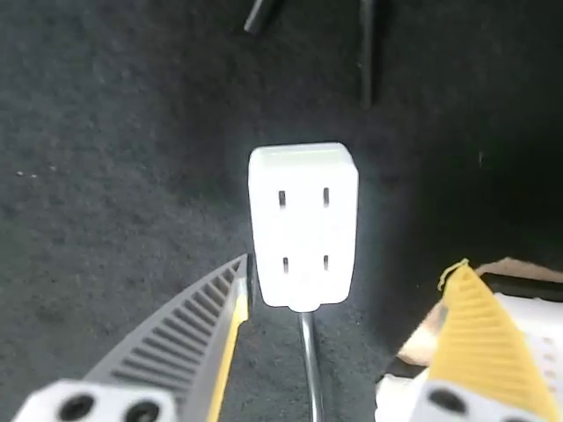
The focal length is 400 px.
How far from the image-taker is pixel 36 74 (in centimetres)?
11.6

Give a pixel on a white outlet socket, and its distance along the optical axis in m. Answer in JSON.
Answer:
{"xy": [303, 228], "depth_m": 0.117}

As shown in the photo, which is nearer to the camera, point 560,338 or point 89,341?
point 560,338

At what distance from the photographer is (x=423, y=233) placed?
0.140 metres

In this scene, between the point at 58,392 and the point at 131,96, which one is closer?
the point at 58,392

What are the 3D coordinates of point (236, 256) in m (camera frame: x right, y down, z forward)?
(-0.013, 0.018, 0.144)

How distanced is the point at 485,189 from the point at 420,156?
0.085 ft

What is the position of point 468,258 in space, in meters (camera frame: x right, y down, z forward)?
(0.071, 0.019, 0.145)

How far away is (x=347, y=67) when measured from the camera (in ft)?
0.380

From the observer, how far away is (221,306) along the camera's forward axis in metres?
0.105

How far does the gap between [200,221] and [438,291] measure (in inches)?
3.65

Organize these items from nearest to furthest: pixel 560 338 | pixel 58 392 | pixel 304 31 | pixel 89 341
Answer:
pixel 58 392
pixel 304 31
pixel 560 338
pixel 89 341

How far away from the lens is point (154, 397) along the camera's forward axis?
0.073m

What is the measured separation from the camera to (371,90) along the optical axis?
0.119 meters

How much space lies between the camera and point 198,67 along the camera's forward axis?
11.6cm

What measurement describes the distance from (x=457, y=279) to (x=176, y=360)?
0.082 meters

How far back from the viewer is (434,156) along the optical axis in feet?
0.420

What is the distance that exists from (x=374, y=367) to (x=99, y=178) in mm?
130
